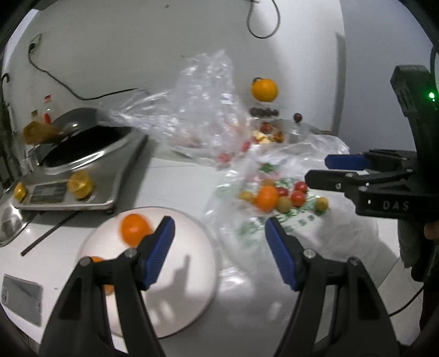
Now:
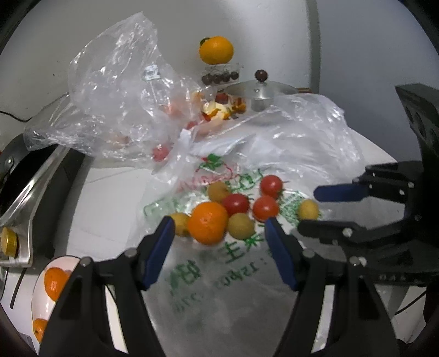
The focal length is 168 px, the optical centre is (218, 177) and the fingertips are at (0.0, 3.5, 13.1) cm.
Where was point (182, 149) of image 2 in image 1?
[250, 156]
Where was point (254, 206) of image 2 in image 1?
[291, 195]
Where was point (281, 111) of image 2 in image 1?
[311, 144]
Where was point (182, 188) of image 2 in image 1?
[247, 180]
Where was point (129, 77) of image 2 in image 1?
[211, 98]
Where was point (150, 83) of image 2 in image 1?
[224, 106]
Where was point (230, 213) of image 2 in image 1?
[280, 195]
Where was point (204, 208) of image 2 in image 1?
[267, 188]
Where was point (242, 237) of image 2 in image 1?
[283, 212]
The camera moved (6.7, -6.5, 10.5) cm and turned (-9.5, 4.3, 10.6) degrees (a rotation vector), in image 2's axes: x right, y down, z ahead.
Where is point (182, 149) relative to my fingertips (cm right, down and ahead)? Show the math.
Same point in image 1: (250, 156)
Lens distortion: small
With the camera's turn undone = (250, 156) rotated by (9.5, -4.3, -10.6) degrees = (231, 123)
Disparity in x = 231 − 182 = 49 px
Pixels from centre = 231 − 218 = 13 px
Depth = (focal length × move right − pixels from centre × move ahead) ÷ disparity = (168 × 6.7 − 13 × 10.5) ÷ 49 = (1125.6 − 136.5) ÷ 49 = 989.1 ÷ 49 = 20.2 cm
Right of the camera ≈ -4.5 cm
Down from the camera ≈ -3.5 cm
Offset = (right, down, depth) − fingertips = (-4.5, -3.5, 20.2) − (0.0, 3.5, 13.1) = (-4.5, -7.0, 7.1) cm
Would the fingertips close on that exact spot? no
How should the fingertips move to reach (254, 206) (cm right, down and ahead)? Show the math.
Same point in image 1: (291, 195)
Lens distortion: small
With the camera's turn undone = (291, 195) rotated by (9.5, -4.3, -10.6) degrees = (276, 155)
Disparity in y = 155 − 206 = -51 px
Pixels from centre = 155 − 177 = -22 px
Depth = (focal length × move down − pixels from centre × move ahead) ÷ disparity = (168 × (-6.5) − (-22) × 10.5) ÷ (-51) = (-1092 − (-231)) ÷ (-51) = -861 ÷ (-51) = 16.9 cm
Right of the camera = (x − centre x) × depth ÷ focal length = (254 − 218) × 16.9 ÷ 168 = 3.6 cm
Down from the camera = (y − centre y) × depth ÷ focal length = (206 − 177) × 16.9 ÷ 168 = 2.9 cm
Offset = (right, down, depth) − fingertips = (3.6, 2.9, 16.9) − (0.0, 3.5, 13.1) = (3.6, -0.6, 3.8) cm
Would the fingertips close on that exact spot? no
